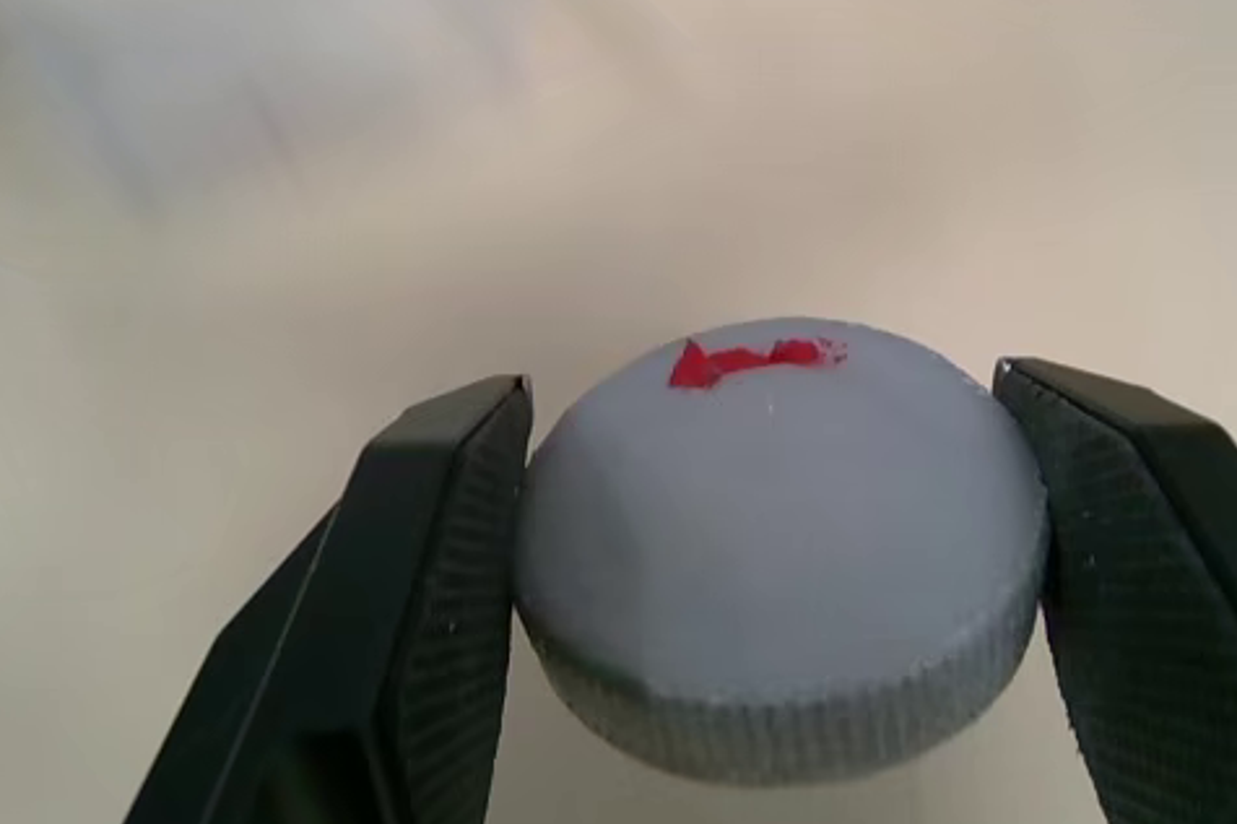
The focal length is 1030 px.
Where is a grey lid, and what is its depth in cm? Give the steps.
Position in the image: (780, 552)
Edges: (518, 552), (1045, 552)
Apparent size = 1045 - 518 = 527 px
Actual size ≈ 4.3 cm
Distance from the camera = focal length × actual size / apparent size = 1030 × 4.3 / 527 = 8.4 cm
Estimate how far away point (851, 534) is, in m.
0.079
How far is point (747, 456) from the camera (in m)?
0.086
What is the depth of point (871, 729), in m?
0.072
